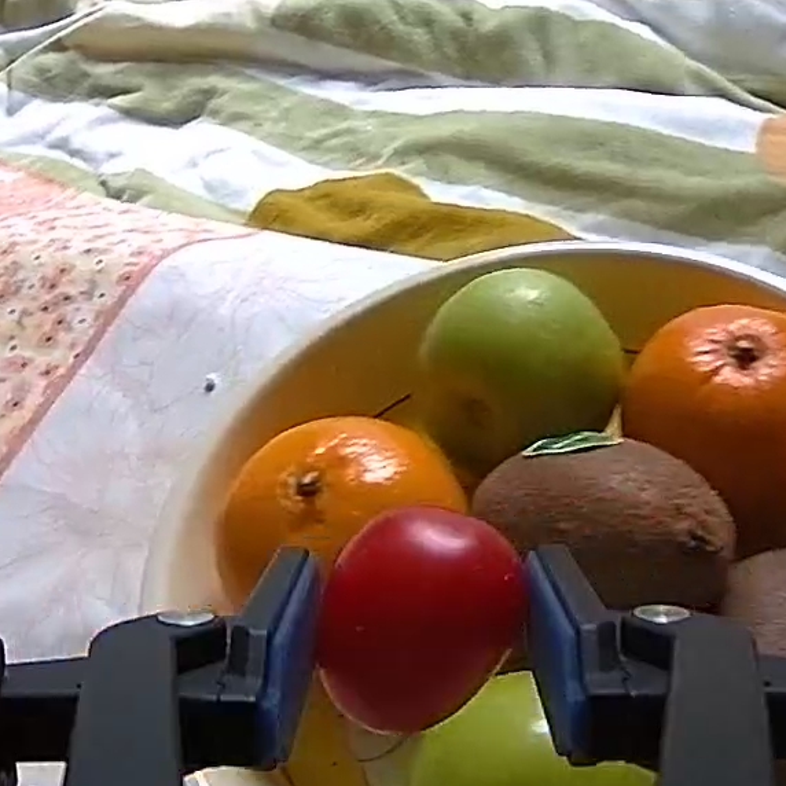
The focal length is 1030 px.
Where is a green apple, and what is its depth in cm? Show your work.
Position in the image: (524, 360)
Opposite edges: (421, 399), (608, 325)
Span in the image = √((608 − 421)² + (399 − 325)²) = 201 px
Real span ≈ 5.0 cm
Distance from the camera = focal length × real span / span in the image = 1030 × 5.0 / 201 = 25.6 cm
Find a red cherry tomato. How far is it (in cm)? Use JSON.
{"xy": [425, 602], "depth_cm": 12.9}
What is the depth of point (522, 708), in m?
0.18
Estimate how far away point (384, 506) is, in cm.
22.0
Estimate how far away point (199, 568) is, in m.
0.25
